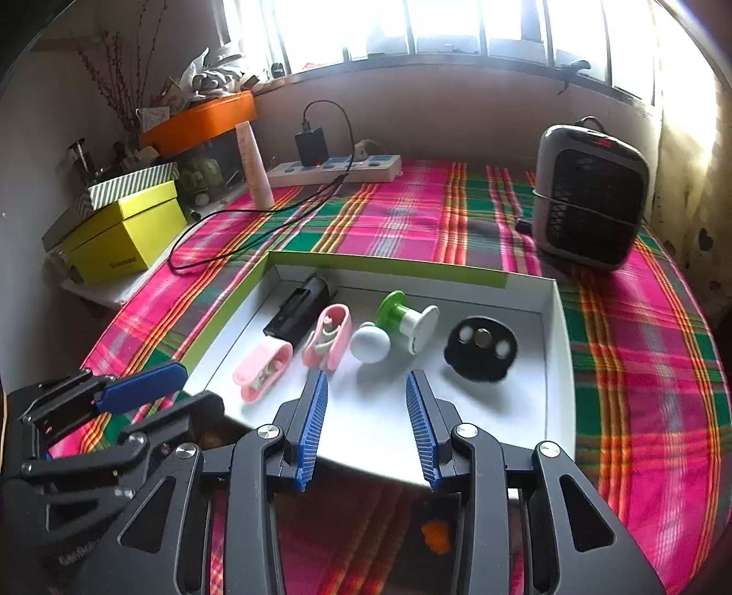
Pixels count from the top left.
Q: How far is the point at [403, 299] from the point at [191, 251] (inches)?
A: About 13.1in apart.
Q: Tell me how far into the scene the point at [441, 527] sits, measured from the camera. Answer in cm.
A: 9.5cm, roughly.
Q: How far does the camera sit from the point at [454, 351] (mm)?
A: It's roughly 168mm from the lens.
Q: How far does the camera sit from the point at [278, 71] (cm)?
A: Looks like 45.2cm.
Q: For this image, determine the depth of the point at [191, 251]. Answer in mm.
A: Close to 354mm.
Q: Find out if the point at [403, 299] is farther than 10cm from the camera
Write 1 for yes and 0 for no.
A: 1
